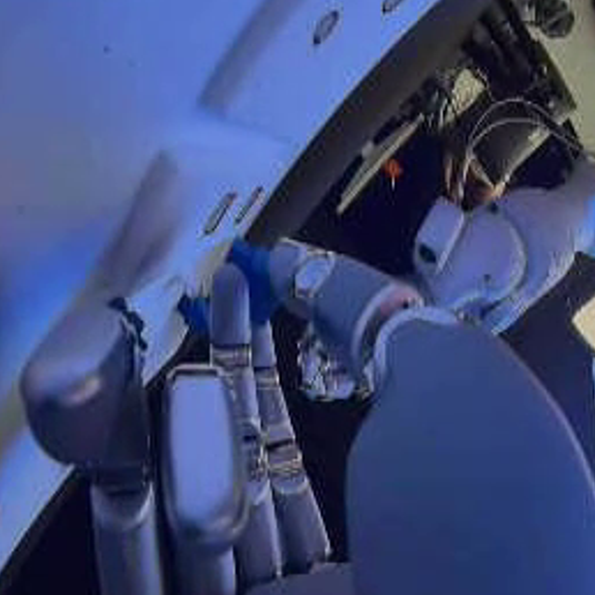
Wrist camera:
Seen from the camera, which is farther off, the point at (266, 56) or the point at (566, 240)?
The point at (566, 240)
Seen from the camera, which is farther off, the point at (84, 543) or the point at (148, 178)?
The point at (84, 543)
What depth would a depth sensor at the camera report for the point at (134, 206)?
10cm
What's the range from the camera to the point at (157, 151)?
9cm
distance camera the point at (114, 222)
10cm
